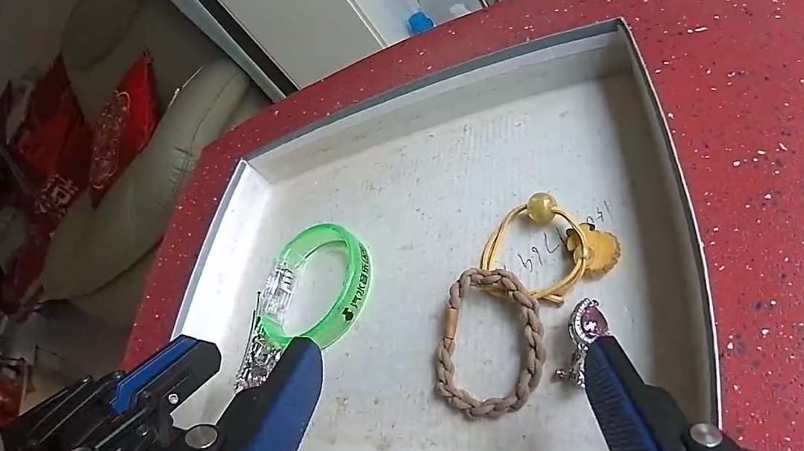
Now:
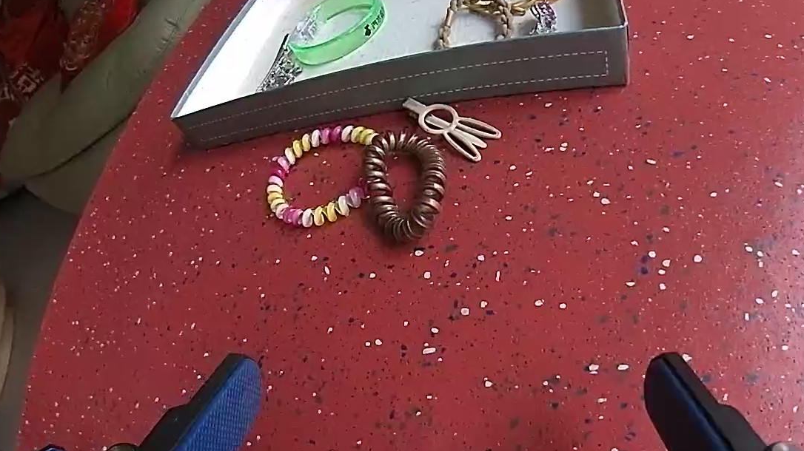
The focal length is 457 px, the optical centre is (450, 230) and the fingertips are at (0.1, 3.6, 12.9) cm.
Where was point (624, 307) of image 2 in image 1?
out of view
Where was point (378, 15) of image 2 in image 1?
[360, 282]
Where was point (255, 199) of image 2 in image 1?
out of view
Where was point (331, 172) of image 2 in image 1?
out of view
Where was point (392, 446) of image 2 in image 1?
out of view
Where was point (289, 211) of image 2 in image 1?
out of view
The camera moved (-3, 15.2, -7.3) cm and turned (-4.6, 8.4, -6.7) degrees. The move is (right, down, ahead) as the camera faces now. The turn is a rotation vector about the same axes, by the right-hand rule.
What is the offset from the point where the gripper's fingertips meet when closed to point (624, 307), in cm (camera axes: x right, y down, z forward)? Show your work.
Match in image 1: out of view, so can't triangulate
Depth by eye ~ 15.8 cm
Right of the camera ~ 6.4 cm
Down from the camera ~ 2.8 cm
From the fingertips = (right, down, depth) - fingertips = (6.4, 2.8, 15.8) - (0.1, 3.6, 12.9) = (6.3, -0.8, 2.9) cm
Between the fingers? no
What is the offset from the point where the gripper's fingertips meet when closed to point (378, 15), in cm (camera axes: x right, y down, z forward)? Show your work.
Match in image 1: (360, 282)
Lens distortion: too large to triangulate
Depth by eye ~ 29.3 cm
Right of the camera ~ -5.1 cm
Down from the camera ~ -15.1 cm
From the fingertips = (right, down, depth) - fingertips = (-5.1, -15.1, 29.3) - (0.1, 3.6, 12.9) = (-5.2, -18.7, 16.4) cm
Between the fingers? no
